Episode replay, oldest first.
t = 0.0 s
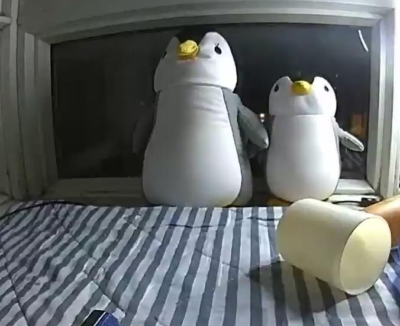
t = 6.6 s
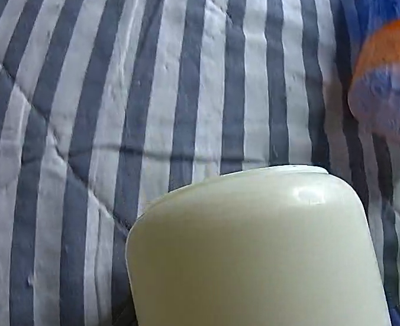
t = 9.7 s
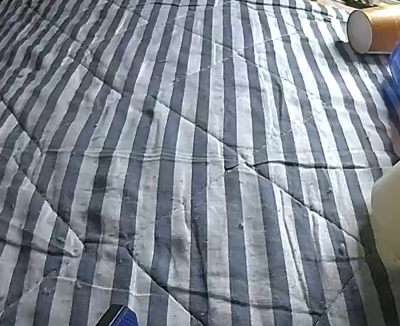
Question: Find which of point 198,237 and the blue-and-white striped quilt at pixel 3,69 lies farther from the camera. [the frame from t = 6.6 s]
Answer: The blue-and-white striped quilt at pixel 3,69

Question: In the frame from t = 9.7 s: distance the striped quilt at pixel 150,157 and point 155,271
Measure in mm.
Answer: About 86 mm

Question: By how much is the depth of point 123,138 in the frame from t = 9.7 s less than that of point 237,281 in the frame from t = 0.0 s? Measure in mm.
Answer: 73 mm

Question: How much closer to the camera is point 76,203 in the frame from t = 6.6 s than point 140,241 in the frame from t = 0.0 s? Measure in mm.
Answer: 307 mm

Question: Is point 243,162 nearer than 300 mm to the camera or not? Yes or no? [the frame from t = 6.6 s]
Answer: Yes

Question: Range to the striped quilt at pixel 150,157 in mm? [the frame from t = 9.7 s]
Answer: About 253 mm

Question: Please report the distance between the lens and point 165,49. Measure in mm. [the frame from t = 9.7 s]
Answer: About 362 mm

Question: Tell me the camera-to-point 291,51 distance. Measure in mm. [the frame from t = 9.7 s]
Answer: About 371 mm

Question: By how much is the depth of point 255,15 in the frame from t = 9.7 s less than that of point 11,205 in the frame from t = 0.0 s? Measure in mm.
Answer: 222 mm

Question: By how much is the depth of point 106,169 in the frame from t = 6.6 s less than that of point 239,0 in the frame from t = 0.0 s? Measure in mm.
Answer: 417 mm

